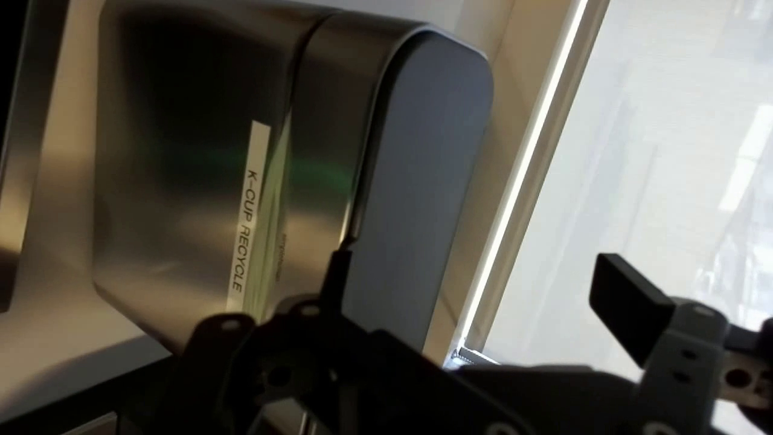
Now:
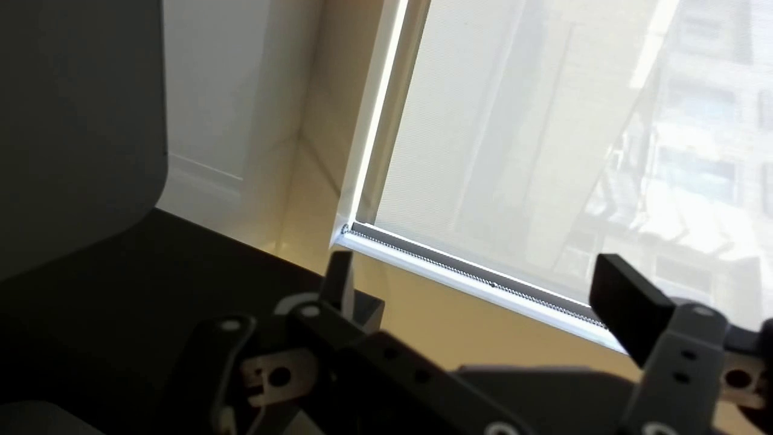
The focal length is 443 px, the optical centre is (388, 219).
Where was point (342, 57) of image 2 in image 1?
[471, 207]
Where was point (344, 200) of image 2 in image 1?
[458, 328]
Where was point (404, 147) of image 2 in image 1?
[516, 283]
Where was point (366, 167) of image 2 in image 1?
[479, 298]
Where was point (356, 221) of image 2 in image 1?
[464, 346]
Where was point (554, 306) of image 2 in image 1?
out of view
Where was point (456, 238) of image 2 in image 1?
hidden
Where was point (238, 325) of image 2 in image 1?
on the gripper
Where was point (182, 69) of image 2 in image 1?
hidden
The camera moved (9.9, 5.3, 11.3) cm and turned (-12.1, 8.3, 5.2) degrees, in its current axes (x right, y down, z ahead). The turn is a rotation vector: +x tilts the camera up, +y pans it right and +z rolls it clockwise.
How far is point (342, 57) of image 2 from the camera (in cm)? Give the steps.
Same point in image 1: (471, 207)
Lens distortion: small
With the camera's turn undone = (471, 207) rotated by (12.1, -8.3, -5.2) degrees = (401, 108)
Disparity in x = 401 - 342 = 59 px
Pixels from centre = 401 - 388 = 13 px
Depth = (focal length * move right - pixels from centre * move ahead) / disparity = (443 * 9.9 - 13 * 11.3) / 59 = (4385.7 - 146.9) / 59 = 4238.8 / 59 = 71.8 cm
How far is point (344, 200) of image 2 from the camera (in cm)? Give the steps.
Same point in image 1: (458, 328)
Lens distortion: small
With the camera's turn undone = (458, 328) rotated by (12.1, -8.3, -5.2) degrees = (397, 228)
Disparity in x = 397 - 344 = 53 px
Pixels from centre = 397 - 388 = 9 px
Depth = (focal length * move right - pixels from centre * move ahead) / disparity = (443 * 9.9 - 9 * 11.3) / 53 = (4385.7 - 101.7) / 53 = 4284 / 53 = 80.8 cm
